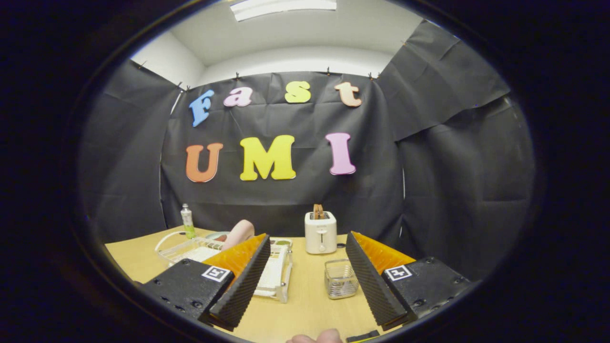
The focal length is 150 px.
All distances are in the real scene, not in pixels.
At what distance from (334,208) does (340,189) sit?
132mm

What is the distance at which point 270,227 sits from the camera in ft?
2.72

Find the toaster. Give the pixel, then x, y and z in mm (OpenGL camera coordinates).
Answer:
(320, 233), at (39, -236, -512)

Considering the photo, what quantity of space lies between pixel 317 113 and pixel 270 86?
450 millimetres

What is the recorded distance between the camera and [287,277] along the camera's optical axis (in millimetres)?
342

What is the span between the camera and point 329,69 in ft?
3.48

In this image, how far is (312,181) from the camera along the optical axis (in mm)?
888

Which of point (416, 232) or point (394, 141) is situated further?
point (394, 141)

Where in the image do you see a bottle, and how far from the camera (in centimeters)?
(188, 221), 53.0 centimeters

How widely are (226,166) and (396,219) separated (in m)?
1.17

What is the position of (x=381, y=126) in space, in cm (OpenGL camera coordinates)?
(49.9, 39.6, -93.7)

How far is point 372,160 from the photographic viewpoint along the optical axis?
930mm

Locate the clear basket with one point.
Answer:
(341, 278)

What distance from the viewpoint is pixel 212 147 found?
851 mm

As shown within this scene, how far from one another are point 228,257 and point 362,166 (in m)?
0.94

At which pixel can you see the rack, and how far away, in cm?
(271, 274), 35.3 cm

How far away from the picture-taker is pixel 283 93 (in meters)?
0.95

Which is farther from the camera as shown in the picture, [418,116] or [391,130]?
[391,130]

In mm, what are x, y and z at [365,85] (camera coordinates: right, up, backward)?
(468, 871, -1007)

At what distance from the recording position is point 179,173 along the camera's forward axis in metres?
0.80
